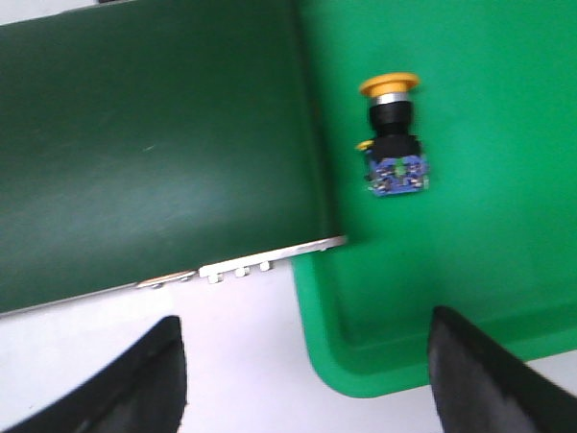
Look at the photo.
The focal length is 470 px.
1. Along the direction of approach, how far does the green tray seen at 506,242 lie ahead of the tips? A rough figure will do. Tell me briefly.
Looks like 20 centimetres.
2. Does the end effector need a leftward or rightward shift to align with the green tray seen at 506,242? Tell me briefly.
Right, I think.
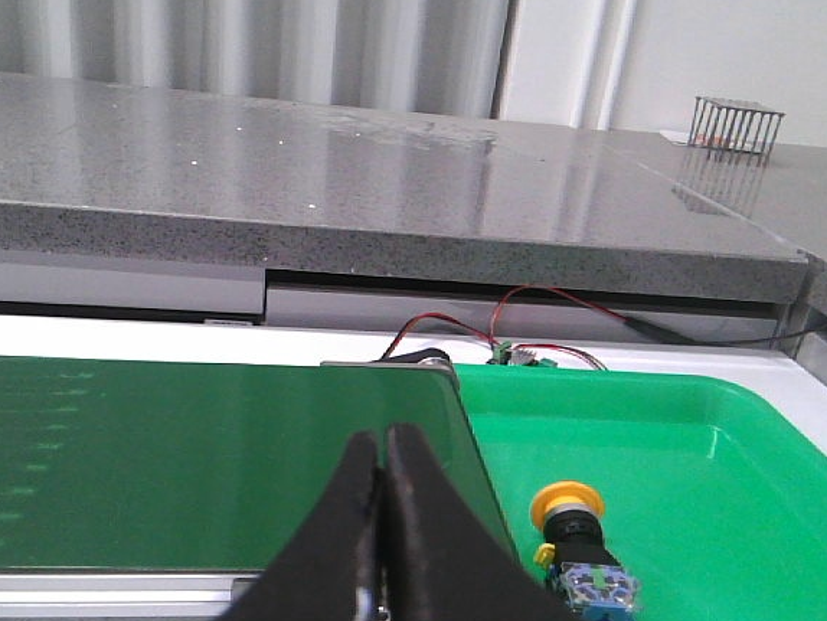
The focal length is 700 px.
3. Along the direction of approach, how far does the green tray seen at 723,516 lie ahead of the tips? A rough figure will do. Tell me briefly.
Looks like 23 centimetres.
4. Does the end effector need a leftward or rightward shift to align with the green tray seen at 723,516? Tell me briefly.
Right, I think.
